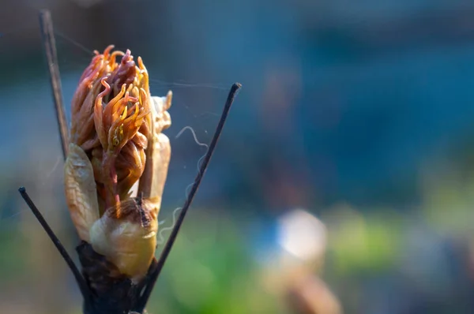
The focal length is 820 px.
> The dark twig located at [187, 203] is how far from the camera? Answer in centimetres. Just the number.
10.8
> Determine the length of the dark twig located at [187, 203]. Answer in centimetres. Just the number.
3.4
